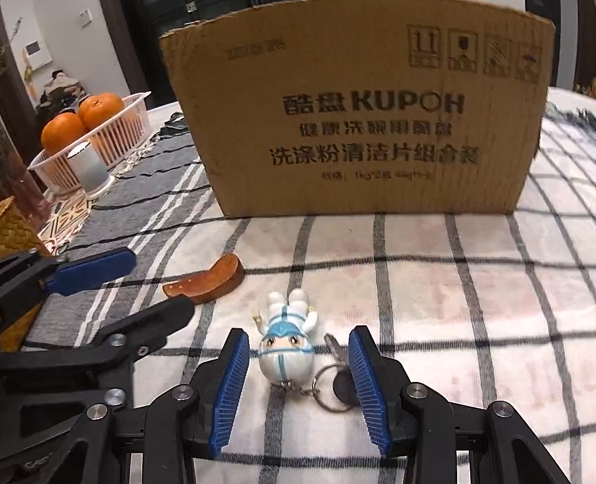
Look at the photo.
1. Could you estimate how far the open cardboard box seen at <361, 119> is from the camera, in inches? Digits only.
6.2
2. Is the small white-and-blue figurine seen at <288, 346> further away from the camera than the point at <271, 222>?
no
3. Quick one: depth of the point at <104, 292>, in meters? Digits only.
0.202
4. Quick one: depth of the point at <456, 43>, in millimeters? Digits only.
111
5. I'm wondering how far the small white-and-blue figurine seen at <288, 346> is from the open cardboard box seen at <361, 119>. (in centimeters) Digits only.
12.6
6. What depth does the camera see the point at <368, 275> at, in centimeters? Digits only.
17.4
